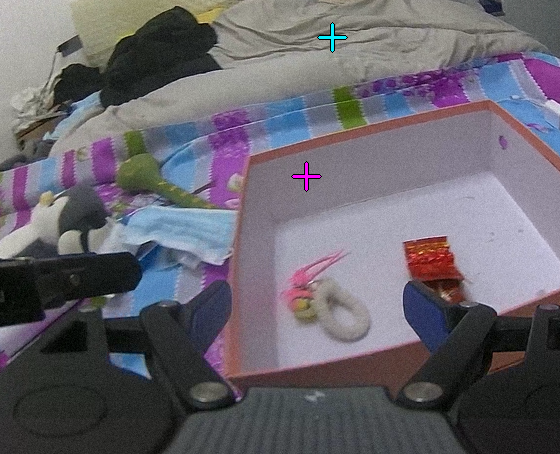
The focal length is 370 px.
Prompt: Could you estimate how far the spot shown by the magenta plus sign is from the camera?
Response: Around 19.1 inches.

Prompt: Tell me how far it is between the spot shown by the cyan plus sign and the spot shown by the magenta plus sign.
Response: Around 25.4 inches.

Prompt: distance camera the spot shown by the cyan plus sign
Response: Around 36.2 inches.

